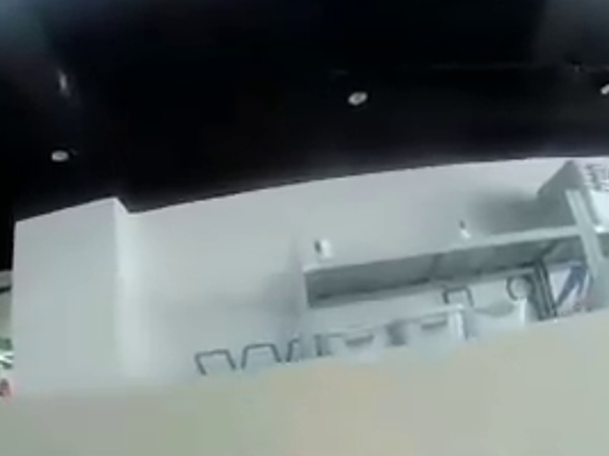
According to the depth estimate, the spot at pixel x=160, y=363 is 8.4 feet from the camera.
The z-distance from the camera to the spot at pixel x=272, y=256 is 9.2 feet.
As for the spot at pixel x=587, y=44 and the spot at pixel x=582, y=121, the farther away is the spot at pixel x=582, y=121.
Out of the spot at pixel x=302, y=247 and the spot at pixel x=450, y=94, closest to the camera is the spot at pixel x=302, y=247.
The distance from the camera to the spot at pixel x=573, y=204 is 7.5 feet.
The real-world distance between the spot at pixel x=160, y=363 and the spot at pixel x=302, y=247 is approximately 3.5 feet.
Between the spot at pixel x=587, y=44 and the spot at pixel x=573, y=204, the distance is 3.2 feet.
